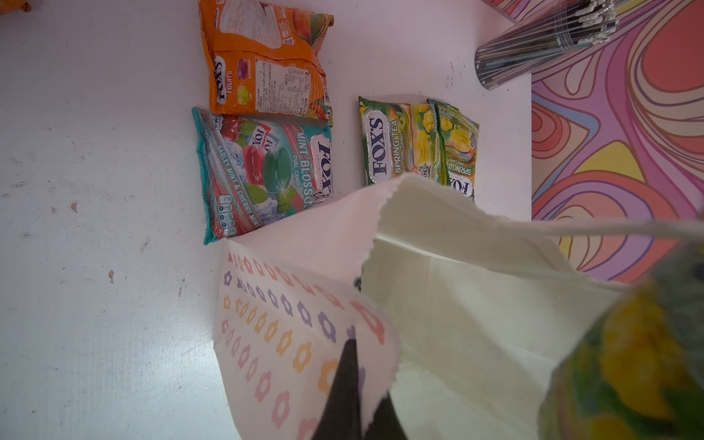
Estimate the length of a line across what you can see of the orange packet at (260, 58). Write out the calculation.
Actual size ≈ 11.2 cm
Opposite edges: (208, 58), (318, 60)
Apparent size = √((318 − 208)² + (60 − 58)²) = 110 px
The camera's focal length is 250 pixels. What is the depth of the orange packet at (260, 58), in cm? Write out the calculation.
Depth = focal length × actual size / apparent size = 250 × 11.2 / 110 = 25.5 cm
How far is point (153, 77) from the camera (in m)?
0.242
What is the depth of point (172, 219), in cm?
25.0
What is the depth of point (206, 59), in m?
0.247
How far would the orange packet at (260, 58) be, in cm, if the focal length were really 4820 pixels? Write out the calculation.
Depth = focal length × actual size / apparent size = 4820 × 11.2 / 110 = 490.8 cm
